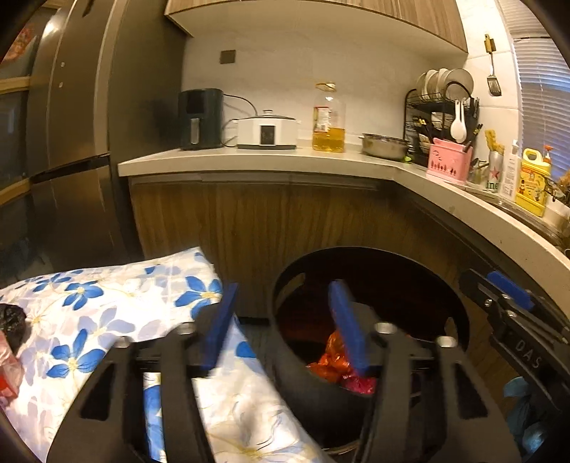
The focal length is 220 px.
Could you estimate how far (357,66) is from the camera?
93.3 cm

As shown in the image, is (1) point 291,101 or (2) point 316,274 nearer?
(2) point 316,274

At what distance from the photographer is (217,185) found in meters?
0.685

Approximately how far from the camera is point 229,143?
106.3 centimetres

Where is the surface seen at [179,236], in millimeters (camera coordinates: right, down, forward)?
(-393, 14, 764)

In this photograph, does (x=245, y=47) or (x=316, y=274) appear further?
(x=245, y=47)

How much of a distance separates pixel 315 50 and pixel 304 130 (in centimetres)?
50.6

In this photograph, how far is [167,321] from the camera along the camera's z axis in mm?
256

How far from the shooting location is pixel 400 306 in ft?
0.932

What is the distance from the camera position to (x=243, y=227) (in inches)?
29.40

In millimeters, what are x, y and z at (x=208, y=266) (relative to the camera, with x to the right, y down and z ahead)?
(-144, 64, 401)

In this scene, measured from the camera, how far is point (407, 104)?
38.72 inches

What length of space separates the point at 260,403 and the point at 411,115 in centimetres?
142.0

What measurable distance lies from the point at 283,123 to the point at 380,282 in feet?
2.484

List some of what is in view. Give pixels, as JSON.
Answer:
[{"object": "blue-flowered cloth", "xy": [99, 321]}]

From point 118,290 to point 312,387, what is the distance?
1.134ft

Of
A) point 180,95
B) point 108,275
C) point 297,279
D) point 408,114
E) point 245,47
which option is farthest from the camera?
point 408,114

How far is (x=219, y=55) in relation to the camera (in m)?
0.908
